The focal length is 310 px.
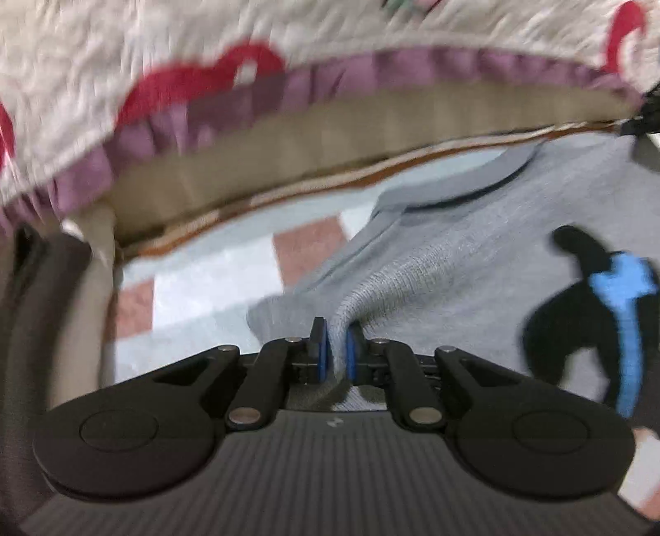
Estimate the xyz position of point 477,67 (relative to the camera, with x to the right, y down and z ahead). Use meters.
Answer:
(0.165, -0.217, 0.278)

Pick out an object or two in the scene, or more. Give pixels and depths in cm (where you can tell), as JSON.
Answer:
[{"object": "checked bedsheet", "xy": [206, 289], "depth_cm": 27.3}, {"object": "grey knit sweater", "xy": [462, 264]}]

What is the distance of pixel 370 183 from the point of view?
327 mm

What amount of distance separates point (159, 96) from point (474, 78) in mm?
338

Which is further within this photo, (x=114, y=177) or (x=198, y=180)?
(x=198, y=180)

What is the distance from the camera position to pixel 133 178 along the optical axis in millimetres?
288

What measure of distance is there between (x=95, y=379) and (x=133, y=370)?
0.044 m

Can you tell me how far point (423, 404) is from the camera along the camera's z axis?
0.211ft

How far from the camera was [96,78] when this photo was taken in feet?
0.611

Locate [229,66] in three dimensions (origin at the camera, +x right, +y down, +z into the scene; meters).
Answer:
(-0.091, -0.167, 0.224)

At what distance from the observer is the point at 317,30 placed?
0.736 feet

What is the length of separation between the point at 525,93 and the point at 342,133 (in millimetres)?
273

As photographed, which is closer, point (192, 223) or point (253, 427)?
point (253, 427)

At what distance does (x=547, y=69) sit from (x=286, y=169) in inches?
15.11

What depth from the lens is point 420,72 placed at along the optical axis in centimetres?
27.4

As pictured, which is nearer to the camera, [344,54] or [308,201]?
[344,54]

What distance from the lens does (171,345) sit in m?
0.242

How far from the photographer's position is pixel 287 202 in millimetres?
327
